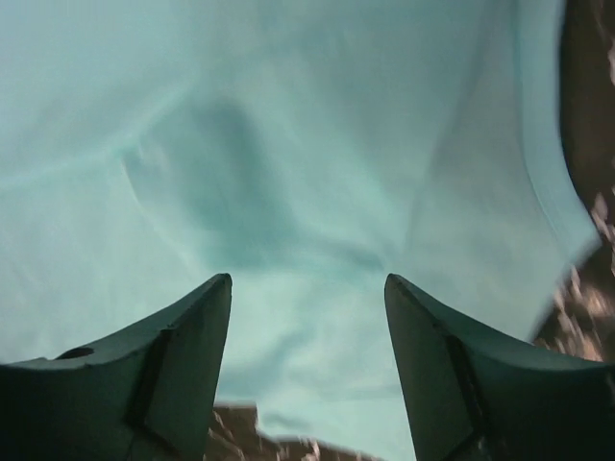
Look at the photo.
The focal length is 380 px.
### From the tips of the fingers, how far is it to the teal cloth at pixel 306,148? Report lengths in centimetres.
Around 7 cm.

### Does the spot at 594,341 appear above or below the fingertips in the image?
Below.

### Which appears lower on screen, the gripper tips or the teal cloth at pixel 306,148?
The gripper tips.

